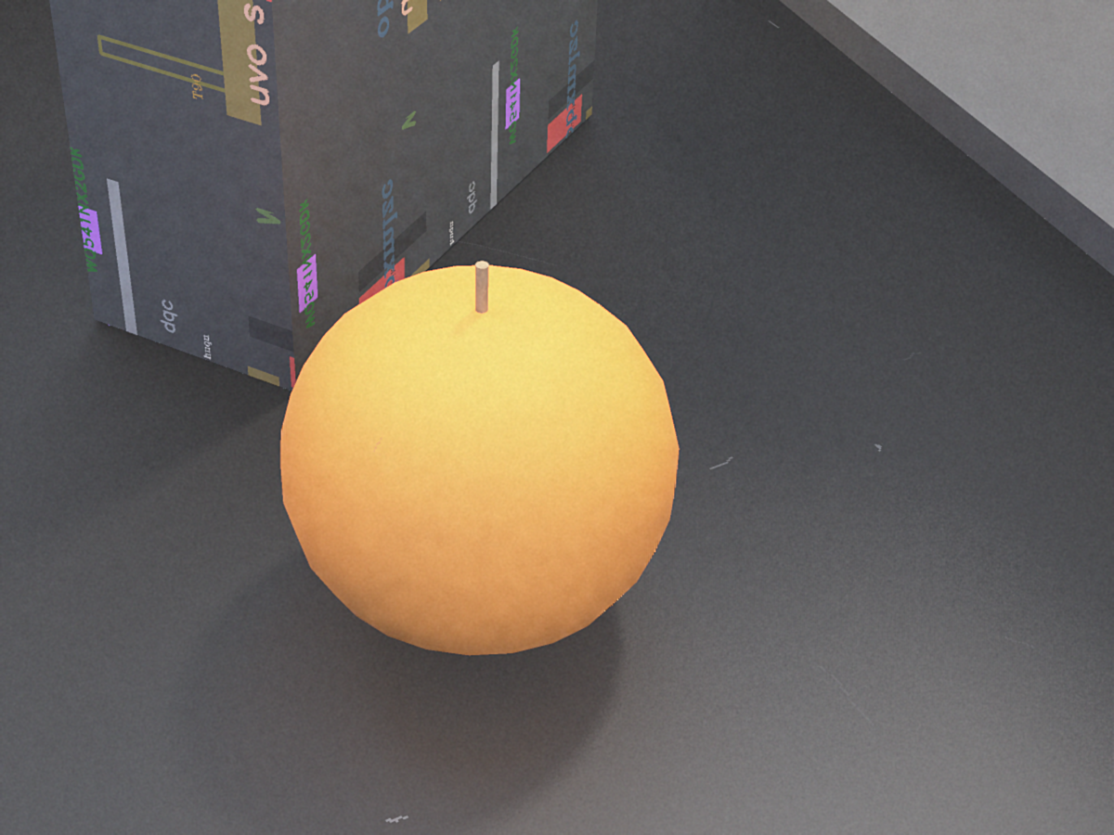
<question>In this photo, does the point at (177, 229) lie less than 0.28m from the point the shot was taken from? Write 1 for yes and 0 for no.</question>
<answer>0</answer>
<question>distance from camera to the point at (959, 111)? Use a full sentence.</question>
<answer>The estimated depth of the point at (959, 111) from the camera is 0.561m.</answer>
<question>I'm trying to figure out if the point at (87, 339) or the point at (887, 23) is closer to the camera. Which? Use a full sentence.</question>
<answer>Checking the point at (87, 339) against the point at (887, 23), the one with less depth is the point at (87, 339).</answer>
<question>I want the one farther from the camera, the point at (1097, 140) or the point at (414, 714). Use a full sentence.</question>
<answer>Between the point at (1097, 140) and the point at (414, 714), the object deeper in the scene is the point at (1097, 140).</answer>
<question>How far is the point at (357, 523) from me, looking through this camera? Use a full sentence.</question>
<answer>In this image, the depth of the point at (357, 523) is roughly 0.354m.</answer>
